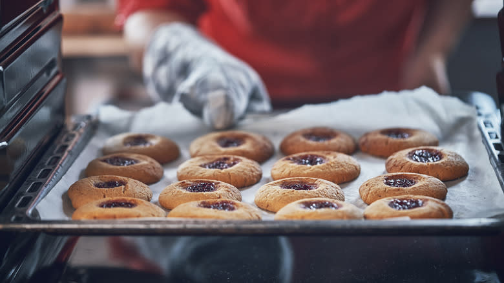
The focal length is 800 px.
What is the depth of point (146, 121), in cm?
88.4
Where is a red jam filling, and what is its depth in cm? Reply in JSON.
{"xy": [218, 205], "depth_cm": 66.7}
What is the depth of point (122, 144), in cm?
81.9
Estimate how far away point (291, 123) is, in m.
0.878
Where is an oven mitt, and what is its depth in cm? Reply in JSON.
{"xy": [201, 77], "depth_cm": 84.1}
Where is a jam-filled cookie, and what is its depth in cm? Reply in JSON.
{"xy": [216, 210], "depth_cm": 65.2}
